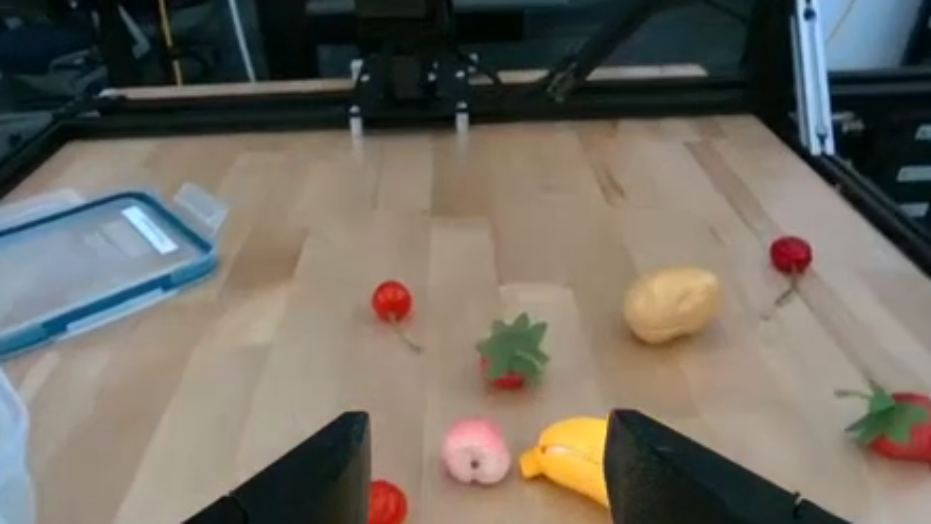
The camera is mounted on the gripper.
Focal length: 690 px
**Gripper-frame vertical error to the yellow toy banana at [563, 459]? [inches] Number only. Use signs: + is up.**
-4.0

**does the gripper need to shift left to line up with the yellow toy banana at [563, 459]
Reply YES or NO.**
NO

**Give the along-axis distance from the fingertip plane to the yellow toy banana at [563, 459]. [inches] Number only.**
6.7

